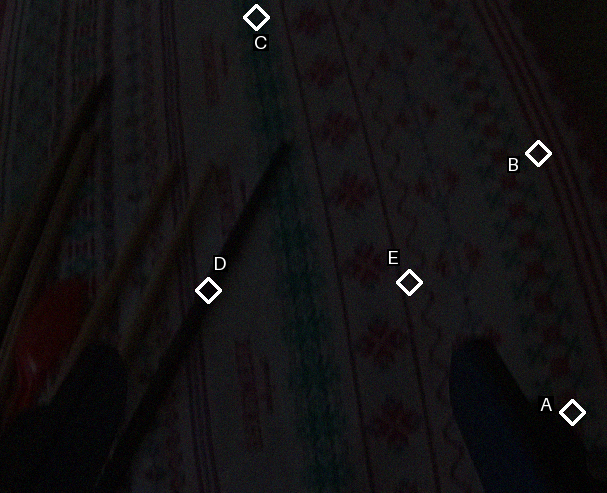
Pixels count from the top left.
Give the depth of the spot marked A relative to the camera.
In this image, the depth of the spot marked A is roughly 170 mm.
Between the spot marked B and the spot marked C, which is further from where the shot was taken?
Of the spot marked C and the spot marked B, the one farther from the camera is the spot marked C.
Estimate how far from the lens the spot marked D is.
Looking through the camera, the spot marked D is about 216 mm away.
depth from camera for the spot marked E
In camera coordinates, the spot marked E has a depth of 202 mm.
